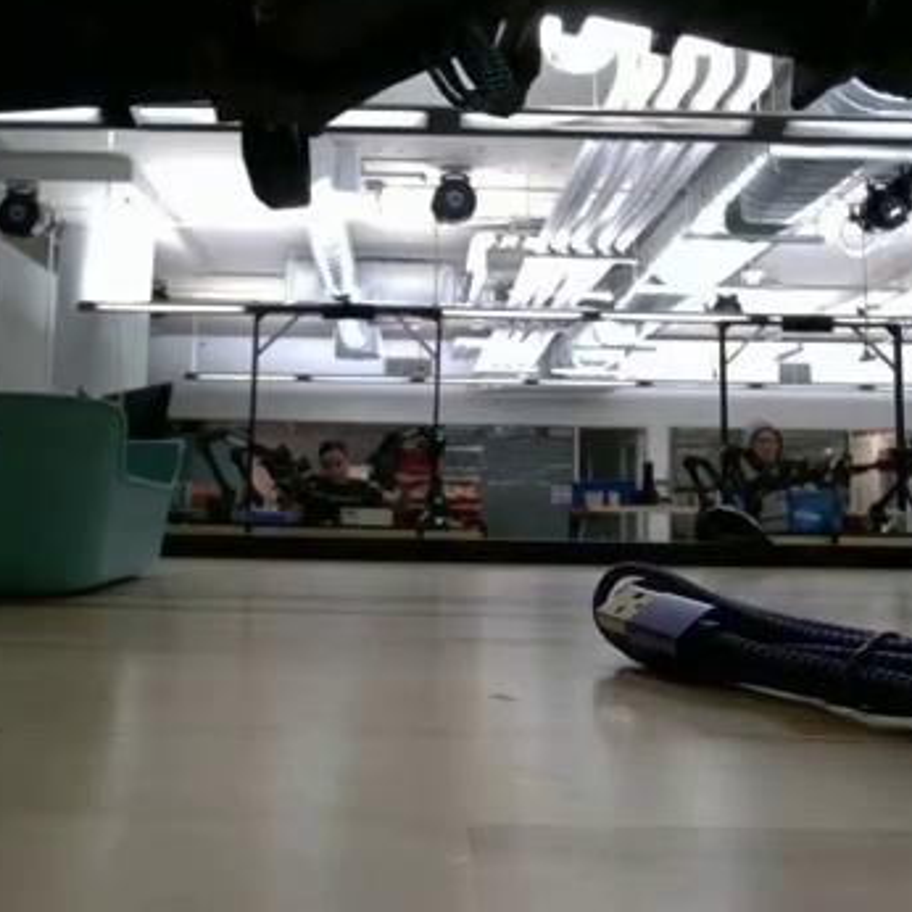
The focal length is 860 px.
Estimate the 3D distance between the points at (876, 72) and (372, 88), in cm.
22.8
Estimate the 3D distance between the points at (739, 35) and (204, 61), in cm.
22.3
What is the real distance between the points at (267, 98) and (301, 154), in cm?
7.3
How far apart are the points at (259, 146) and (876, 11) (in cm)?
27.0
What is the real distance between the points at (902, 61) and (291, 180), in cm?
26.9
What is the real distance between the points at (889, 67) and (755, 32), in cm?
6.8
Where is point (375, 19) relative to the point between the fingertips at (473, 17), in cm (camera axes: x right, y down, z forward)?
-3.7, 1.3, -2.4
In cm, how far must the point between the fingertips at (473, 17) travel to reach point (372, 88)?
4.7
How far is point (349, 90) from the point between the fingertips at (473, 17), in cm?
5.6
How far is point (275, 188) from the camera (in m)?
0.389
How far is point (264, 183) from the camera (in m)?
0.384
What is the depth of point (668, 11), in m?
0.353
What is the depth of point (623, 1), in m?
0.350
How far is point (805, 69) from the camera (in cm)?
36.9
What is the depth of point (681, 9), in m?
0.351
